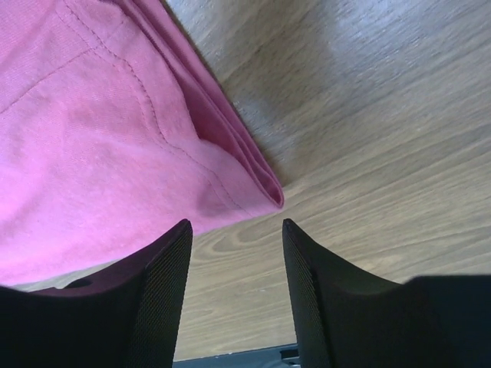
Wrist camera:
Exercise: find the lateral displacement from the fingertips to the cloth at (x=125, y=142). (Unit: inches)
2.1 inches to the left
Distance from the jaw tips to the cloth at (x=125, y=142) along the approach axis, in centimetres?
Roughly 2.9 centimetres
